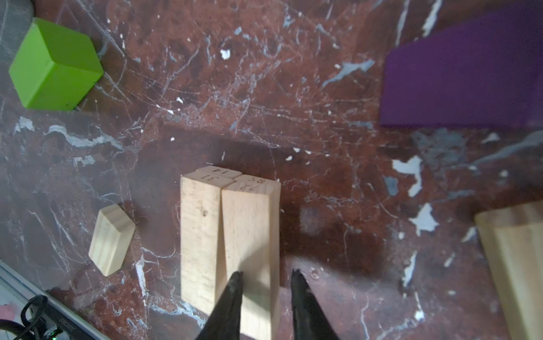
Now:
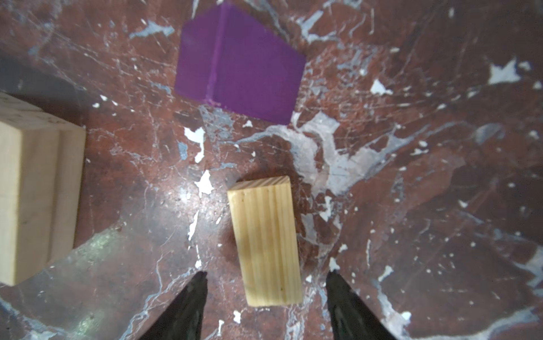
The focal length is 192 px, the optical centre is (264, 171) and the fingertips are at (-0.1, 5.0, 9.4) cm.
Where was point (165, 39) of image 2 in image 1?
[364, 74]
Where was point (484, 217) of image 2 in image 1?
out of view
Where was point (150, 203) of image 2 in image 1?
[351, 247]
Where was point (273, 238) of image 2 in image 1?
out of view
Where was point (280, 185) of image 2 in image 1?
out of view
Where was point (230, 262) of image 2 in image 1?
[470, 315]
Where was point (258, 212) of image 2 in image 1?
out of view
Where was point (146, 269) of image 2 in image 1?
[348, 317]
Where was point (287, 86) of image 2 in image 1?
out of view
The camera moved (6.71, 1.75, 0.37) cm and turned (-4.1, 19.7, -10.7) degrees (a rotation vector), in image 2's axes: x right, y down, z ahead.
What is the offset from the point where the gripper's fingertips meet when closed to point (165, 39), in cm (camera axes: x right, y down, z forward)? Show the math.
In image 1: (364, 74)
Lens distortion: small
Corrected for the turn = (364, 74) rotated by (4.1, -19.7, 10.7) degrees = (308, 82)
Parallax in x = 308 - 165 = 143 px
Pixels from centre = 308 - 264 = 44 px
Depth = (focal length * move right - pixels from centre * move ahead) / parallax = (192 * 6.71 - 44 * 0.37) / 143 = (1288.32 - 16.28) / 143 = 1272.04 / 143 = 8.9 cm
Right of the camera ~ -4.6 cm
Down from the camera ~ -5.7 cm
Offset = (right, down, depth) - fingertips = (-4.6, -5.7, 8.9) - (-0.1, 5.0, 9.4) = (-4.5, -10.7, -0.5) cm
Would closing now pinch that exact spot? no
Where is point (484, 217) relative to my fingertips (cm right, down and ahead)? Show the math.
In image 1: out of view, so can't triangulate
Depth ~ 9.4 cm
Right of the camera ~ 10.8 cm
Down from the camera ~ 2.1 cm
Offset = (right, down, depth) - fingertips = (10.8, 2.1, 9.4) - (-0.1, 5.0, 9.4) = (10.9, -2.9, 0.0) cm
Would closing now pinch that exact spot? no
